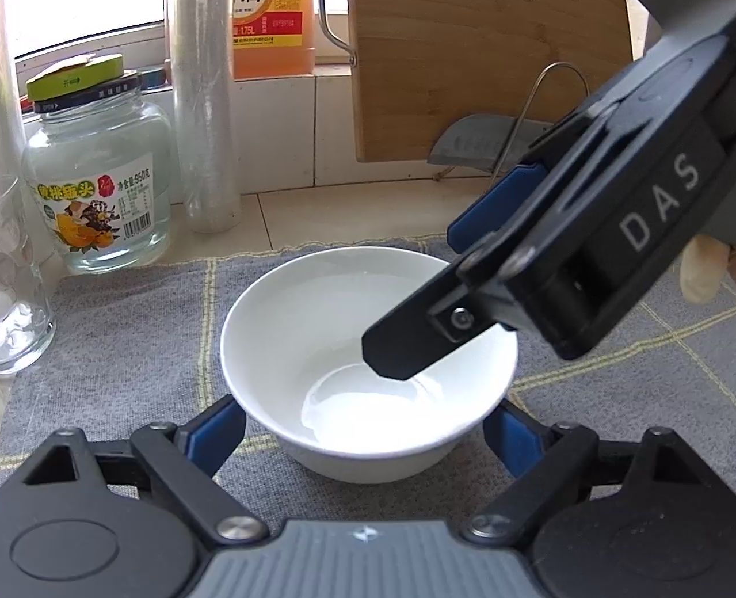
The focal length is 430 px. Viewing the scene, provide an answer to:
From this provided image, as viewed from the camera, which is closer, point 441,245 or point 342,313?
point 342,313

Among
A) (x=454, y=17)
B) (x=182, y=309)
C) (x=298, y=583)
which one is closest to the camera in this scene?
(x=298, y=583)

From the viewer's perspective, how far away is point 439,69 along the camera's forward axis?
0.998ft

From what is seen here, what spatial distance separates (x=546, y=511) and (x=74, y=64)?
30.7 centimetres

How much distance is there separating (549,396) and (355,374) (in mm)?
103

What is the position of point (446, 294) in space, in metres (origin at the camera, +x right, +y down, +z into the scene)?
(0.018, -0.001, 0.100)

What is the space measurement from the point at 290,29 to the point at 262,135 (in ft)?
0.329

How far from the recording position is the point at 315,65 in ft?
1.252

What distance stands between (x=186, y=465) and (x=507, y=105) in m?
0.364

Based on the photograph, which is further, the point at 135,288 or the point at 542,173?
the point at 135,288

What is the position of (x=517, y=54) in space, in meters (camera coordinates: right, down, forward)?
(0.135, -0.220, 0.325)

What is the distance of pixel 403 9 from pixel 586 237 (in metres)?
0.311

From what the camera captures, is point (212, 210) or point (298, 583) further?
point (212, 210)

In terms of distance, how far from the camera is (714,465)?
0.541 feet

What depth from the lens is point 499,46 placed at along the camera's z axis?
317 millimetres

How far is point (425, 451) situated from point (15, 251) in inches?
9.13

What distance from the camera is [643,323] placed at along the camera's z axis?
26.0cm

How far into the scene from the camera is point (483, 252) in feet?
0.277

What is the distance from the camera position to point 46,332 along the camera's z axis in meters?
0.210

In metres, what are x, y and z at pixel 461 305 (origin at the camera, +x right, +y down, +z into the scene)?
(0.020, 0.001, 0.092)

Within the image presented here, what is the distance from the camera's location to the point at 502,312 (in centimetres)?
8.0

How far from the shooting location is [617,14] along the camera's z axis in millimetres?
356

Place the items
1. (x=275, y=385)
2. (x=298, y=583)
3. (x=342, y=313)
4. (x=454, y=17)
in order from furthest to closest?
(x=454, y=17) > (x=342, y=313) > (x=275, y=385) > (x=298, y=583)
